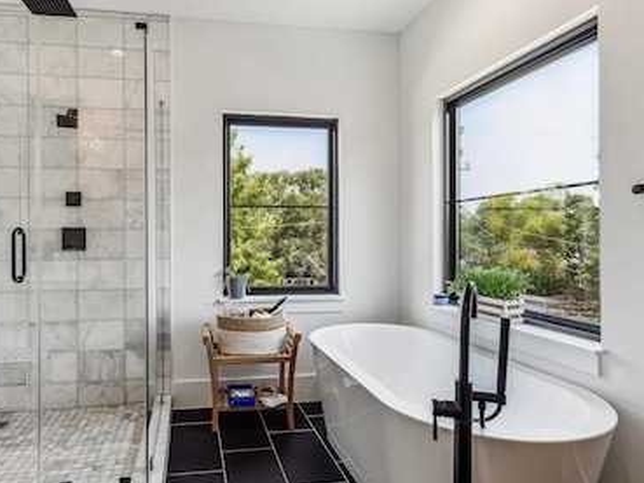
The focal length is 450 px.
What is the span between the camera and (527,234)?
2521mm

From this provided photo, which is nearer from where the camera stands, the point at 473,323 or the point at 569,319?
the point at 569,319

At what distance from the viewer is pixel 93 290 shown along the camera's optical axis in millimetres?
2418

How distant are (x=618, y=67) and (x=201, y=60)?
2.34m

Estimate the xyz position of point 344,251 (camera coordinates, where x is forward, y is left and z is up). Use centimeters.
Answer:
(338, -14, -7)

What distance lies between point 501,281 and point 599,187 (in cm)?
62

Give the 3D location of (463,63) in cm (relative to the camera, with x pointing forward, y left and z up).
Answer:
(276, -79, 104)

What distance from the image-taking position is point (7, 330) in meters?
2.24

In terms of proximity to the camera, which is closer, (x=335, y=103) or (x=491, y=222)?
(x=491, y=222)

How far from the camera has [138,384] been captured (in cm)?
255

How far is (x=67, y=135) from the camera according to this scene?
7.34 ft

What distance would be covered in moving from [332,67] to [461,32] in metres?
0.93

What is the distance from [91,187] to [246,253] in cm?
123

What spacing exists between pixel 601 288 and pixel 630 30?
0.97 meters

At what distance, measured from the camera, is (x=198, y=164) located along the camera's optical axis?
10.0ft

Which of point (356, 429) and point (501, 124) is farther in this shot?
point (501, 124)

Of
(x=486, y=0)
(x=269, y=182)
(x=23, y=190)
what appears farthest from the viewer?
(x=269, y=182)

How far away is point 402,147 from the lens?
347 cm

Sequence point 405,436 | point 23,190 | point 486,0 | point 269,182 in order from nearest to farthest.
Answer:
point 405,436 < point 23,190 < point 486,0 < point 269,182

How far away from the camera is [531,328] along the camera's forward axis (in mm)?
2312

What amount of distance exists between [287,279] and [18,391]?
6.03ft

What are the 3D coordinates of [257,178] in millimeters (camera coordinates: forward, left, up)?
(3271, 497, 465)

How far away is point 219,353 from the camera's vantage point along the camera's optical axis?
279cm
